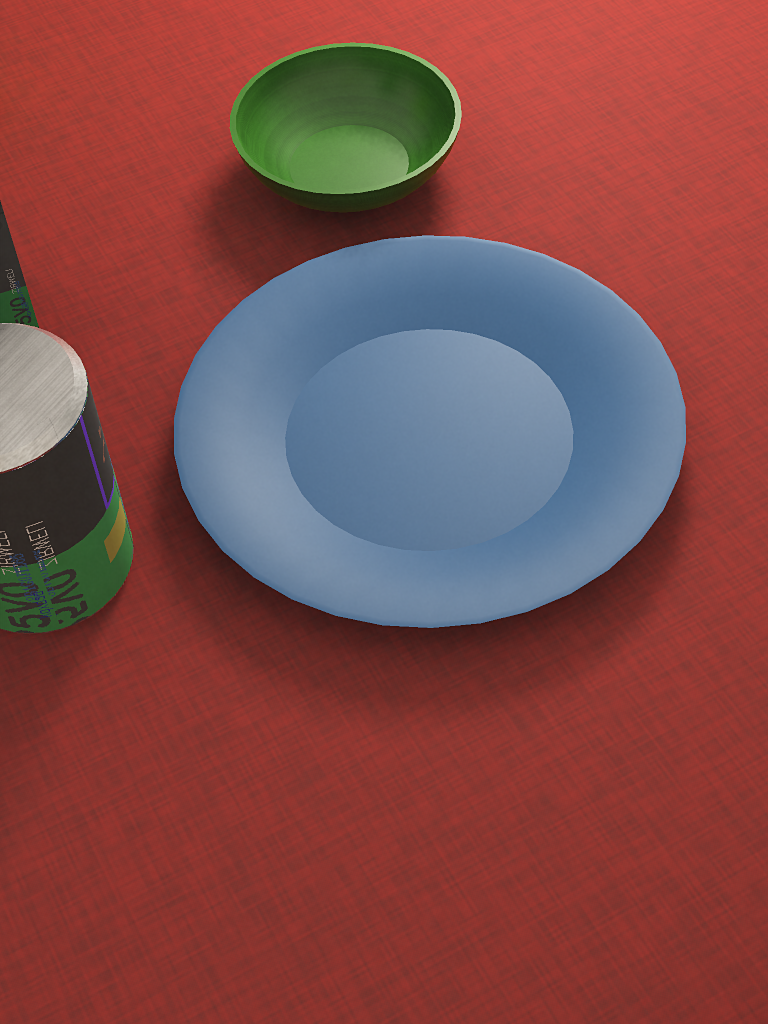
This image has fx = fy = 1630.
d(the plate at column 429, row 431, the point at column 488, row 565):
3.1 inches.
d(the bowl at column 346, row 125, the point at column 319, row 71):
1.2 inches.
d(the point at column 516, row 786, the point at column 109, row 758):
6.1 inches.
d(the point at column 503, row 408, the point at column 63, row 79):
13.0 inches.
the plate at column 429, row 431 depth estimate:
27.9 inches.
